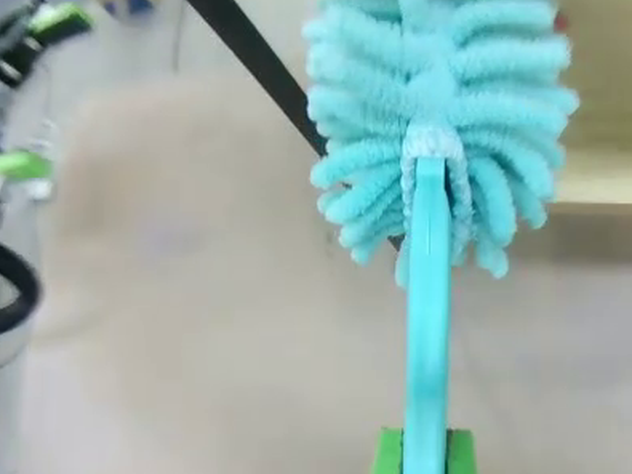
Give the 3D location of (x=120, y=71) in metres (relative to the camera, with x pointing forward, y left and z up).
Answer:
(1.908, 0.693, 0.587)

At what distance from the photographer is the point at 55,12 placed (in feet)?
1.02

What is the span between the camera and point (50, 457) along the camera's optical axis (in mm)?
493

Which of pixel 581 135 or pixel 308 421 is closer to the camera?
pixel 581 135

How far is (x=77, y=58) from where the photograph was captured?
203.5 centimetres

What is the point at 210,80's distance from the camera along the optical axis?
1.787ft

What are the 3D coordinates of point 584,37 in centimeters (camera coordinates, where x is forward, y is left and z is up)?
(25.4, -13.0, 10.2)

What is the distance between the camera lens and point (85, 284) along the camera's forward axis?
20.86 inches

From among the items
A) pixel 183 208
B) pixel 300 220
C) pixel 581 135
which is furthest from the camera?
pixel 183 208

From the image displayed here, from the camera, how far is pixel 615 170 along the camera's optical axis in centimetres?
23.0

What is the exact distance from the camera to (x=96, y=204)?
553 millimetres

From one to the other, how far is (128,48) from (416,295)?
2063 millimetres

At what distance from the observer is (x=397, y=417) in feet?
1.28

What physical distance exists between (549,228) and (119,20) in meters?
2.04

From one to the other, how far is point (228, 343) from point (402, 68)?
0.36m

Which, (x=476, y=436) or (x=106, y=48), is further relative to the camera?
(x=106, y=48)

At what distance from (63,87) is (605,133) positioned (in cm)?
215.4
